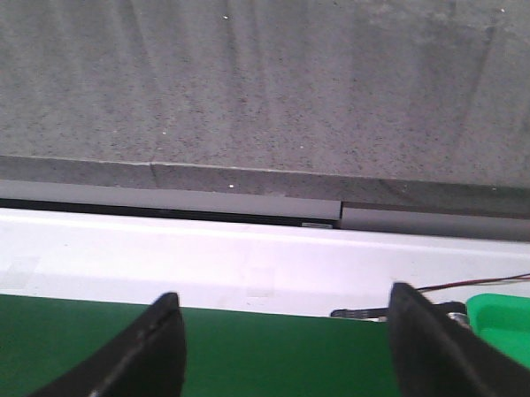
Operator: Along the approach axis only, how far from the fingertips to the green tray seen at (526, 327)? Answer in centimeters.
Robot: approx. 27.2 centimeters
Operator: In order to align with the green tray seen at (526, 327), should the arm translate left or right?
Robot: right
